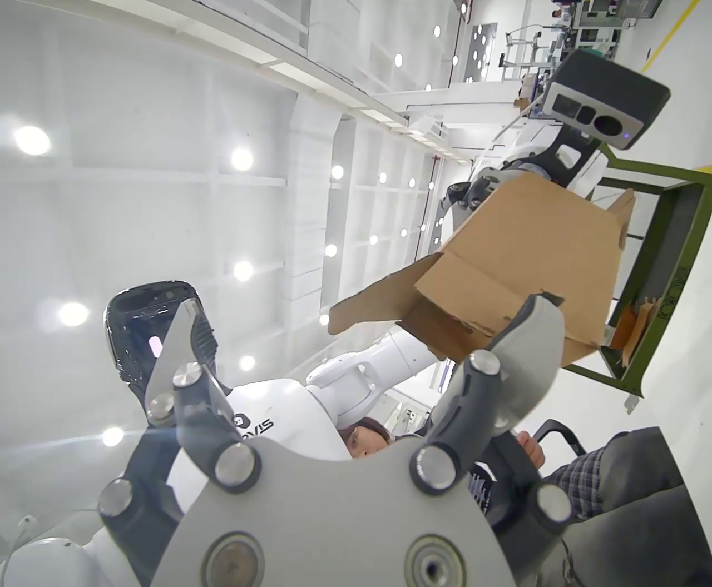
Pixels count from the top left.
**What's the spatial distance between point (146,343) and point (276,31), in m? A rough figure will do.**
4.5

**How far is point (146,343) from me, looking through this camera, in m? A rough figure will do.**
0.4

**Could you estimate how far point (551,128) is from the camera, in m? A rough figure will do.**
0.3

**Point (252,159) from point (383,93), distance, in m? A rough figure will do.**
2.6

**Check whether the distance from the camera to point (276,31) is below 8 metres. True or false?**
true

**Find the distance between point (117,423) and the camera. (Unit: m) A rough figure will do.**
3.3

